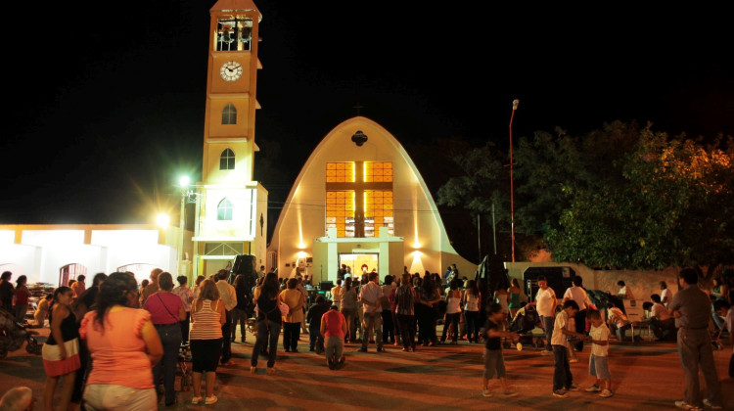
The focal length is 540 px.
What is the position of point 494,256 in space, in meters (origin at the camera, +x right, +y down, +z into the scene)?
(3.37, 1.36, 14.23)

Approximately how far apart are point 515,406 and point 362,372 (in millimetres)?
2931

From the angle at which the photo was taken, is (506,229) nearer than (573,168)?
No

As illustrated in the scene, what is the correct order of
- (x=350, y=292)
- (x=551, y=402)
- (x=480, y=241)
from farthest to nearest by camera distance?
(x=480, y=241)
(x=350, y=292)
(x=551, y=402)

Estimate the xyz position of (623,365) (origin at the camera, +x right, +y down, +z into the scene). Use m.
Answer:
(4.51, 2.81, 9.46)

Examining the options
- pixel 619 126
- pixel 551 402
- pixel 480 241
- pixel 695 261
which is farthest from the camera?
pixel 480 241

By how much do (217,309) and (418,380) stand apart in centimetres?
318

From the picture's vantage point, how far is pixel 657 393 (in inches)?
285

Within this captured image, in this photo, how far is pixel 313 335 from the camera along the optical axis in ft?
36.8

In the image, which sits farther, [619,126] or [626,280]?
[619,126]

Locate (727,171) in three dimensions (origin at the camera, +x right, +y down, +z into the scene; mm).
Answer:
(12568, -1177, 18766)

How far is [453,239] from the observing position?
1436 inches

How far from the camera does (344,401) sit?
6.77 metres

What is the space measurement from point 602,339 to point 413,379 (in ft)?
9.10

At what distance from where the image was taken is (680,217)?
17781mm

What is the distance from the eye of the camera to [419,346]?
12.0 meters

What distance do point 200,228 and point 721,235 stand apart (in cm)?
2107

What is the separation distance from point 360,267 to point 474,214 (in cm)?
891

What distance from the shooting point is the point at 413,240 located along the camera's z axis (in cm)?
2822

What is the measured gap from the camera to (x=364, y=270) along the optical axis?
80.4 feet

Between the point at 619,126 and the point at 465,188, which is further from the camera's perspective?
the point at 465,188

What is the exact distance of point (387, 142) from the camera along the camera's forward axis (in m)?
29.1

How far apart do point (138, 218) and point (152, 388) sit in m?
34.9
